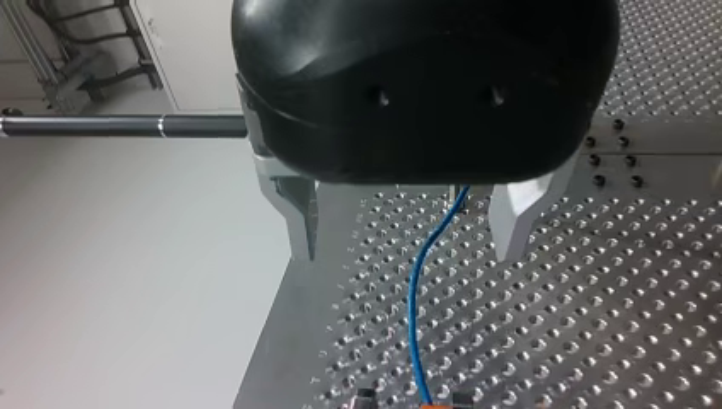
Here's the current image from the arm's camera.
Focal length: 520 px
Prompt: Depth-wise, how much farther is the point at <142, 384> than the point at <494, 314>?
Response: Approximately 858 mm

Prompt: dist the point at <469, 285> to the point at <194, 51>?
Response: Approximately 1749 mm

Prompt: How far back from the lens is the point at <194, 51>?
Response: Approximately 1862 mm

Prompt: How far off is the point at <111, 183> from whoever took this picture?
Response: Approximately 1822 mm

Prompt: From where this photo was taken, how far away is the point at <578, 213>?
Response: Approximately 430 mm

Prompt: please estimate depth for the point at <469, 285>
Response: Approximately 386 mm

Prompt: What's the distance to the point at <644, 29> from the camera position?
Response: Approximately 668 mm

